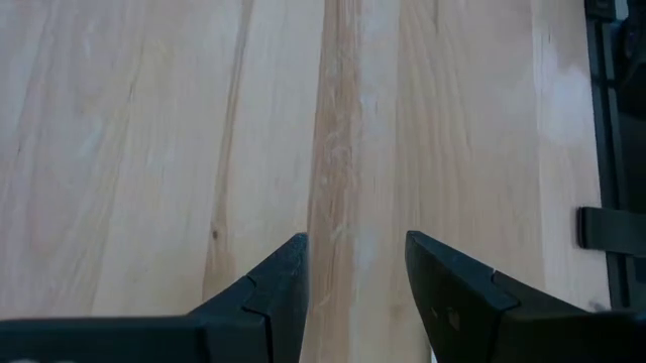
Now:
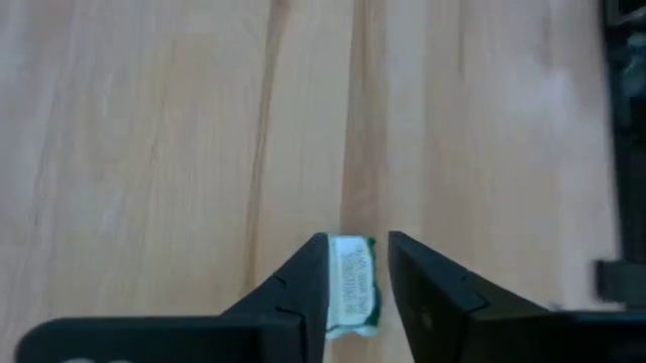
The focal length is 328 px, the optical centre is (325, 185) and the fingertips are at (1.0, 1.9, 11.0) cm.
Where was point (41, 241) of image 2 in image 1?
[23, 166]
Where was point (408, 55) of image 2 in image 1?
[382, 5]
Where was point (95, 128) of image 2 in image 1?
[77, 67]
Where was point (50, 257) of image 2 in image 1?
[31, 182]
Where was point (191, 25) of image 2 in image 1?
out of view
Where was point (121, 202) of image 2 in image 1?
[100, 136]
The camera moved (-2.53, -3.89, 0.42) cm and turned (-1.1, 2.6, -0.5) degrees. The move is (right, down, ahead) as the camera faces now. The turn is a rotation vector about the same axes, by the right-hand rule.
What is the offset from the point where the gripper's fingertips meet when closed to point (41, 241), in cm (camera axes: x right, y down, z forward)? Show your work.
Same point in image 1: (23, 166)
Lens distortion: small
Corrected for the turn = (23, 166) rotated by (1.1, -2.6, 0.5) degrees = (-6, 156)
Disparity in y = 156 − 241 = -85 px
Pixels from centre = 156 − 185 = -29 px
Depth = (focal length × move down − pixels from centre × move ahead) / disparity = (328 × (-3.89) − (-29) × 0.42) / (-85) = (-1275.92 − (-12.18)) / (-85) = -1263.74 / (-85) = 14.9 cm
Right of the camera ≈ -13.1 cm
Down from the camera ≈ 2.6 cm
From the fingertips = (right, down, depth) − fingertips = (-13.1, 2.6, 14.9) − (1.0, 1.9, 11.0) = (-14.1, 0.7, 3.9) cm
Between the fingers? no
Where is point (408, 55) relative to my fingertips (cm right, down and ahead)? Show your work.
Same point in image 1: (382, 5)
Lens distortion: small
Corrected for the turn = (382, 5) rotated by (1.1, -2.6, 0.5) degrees = (369, -2)
Disparity in y = -2 − 55 = -57 px
Pixels from centre = -2 − 185 = -187 px
Depth = (focal length × move down − pixels from centre × move ahead) / disparity = (328 × (-3.89) − (-187) × 0.42) / (-57) = (-1275.92 − (-78.54)) / (-57) = -1197.38 / (-57) = 21.0 cm
Right of the camera = (x − centre x) × depth / focal length = (408 − 325) × 21.0 / 328 = 5.3 cm
Down from the camera = (y − centre y) × depth / focal length = (55 − 185) × 21.0 / 328 = -8.3 cm
From the fingertips = (right, down, depth) − fingertips = (5.3, -8.3, 21.0) − (1.0, 1.9, 11.0) = (4.3, -10.2, 10.0) cm
Between the fingers? no
